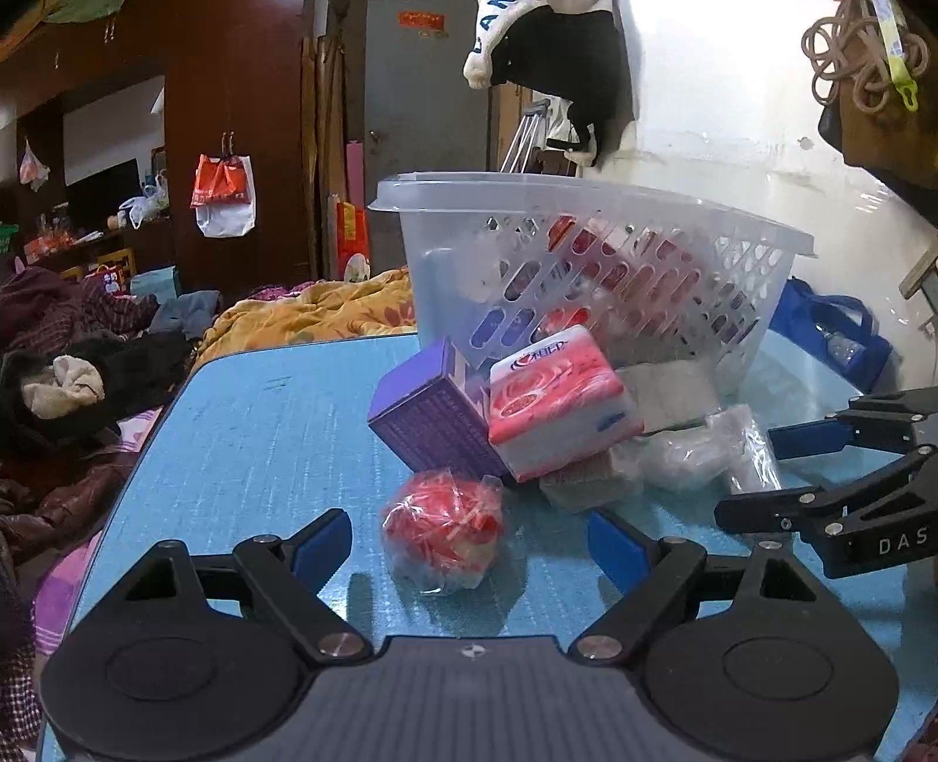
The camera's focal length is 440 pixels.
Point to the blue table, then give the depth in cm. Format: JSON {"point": [264, 440], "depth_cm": 22.9}
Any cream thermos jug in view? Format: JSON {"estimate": false}
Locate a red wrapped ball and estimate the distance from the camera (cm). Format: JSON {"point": [443, 531], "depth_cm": 13.1}
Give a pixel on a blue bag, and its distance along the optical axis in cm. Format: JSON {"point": [833, 334], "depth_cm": 53.7}
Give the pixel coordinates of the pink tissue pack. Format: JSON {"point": [557, 399]}
